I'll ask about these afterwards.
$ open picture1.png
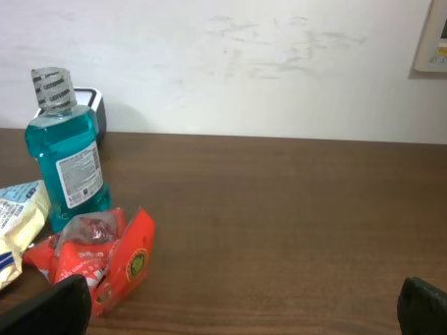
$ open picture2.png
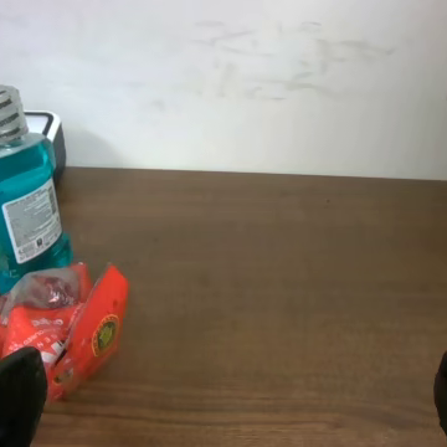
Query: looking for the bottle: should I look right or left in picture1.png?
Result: left
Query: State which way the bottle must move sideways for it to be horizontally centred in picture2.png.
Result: right
